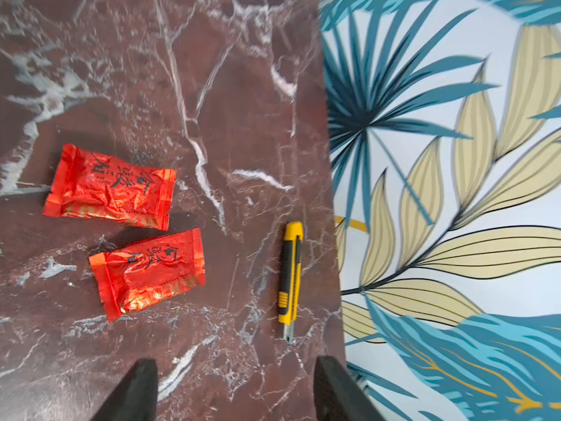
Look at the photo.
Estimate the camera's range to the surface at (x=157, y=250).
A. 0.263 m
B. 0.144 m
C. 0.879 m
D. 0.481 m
A.
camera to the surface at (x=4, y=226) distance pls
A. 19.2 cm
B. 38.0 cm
A.
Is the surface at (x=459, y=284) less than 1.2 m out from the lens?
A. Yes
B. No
A.
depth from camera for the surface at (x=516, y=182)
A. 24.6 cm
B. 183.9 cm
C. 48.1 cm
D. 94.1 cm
C.
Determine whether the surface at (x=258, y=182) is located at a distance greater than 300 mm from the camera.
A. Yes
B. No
A.
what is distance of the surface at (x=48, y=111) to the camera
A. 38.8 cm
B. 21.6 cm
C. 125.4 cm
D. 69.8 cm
B.
